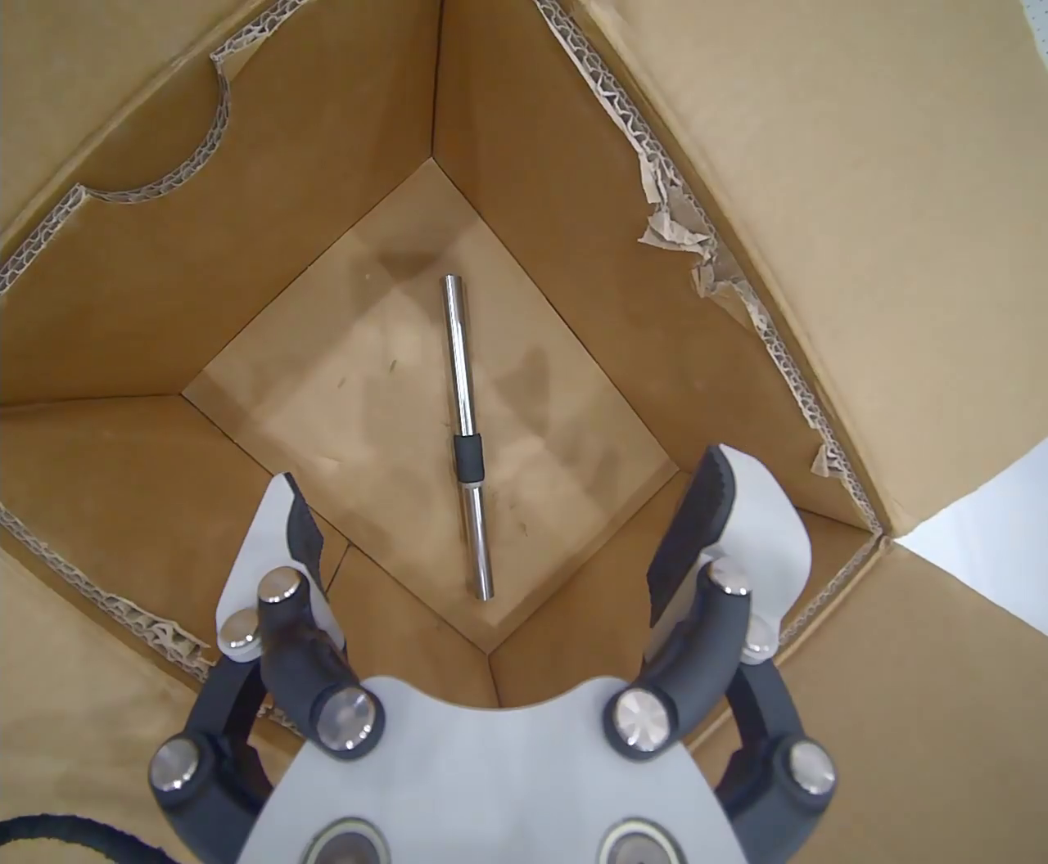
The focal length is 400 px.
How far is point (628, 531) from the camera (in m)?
0.308
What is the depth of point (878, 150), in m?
0.117
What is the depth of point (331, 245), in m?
0.242
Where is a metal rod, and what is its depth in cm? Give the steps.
Position in the image: (461, 385)
Edges: (449, 274), (484, 600)
Apparent span = sqrt((484 - 449)**2 + (600 - 274)**2) = 328 px
Physical span ~ 22.6 cm
Distance = focal length * physical span / apparent span = 400 * 22.6 / 328 = 27.6 cm
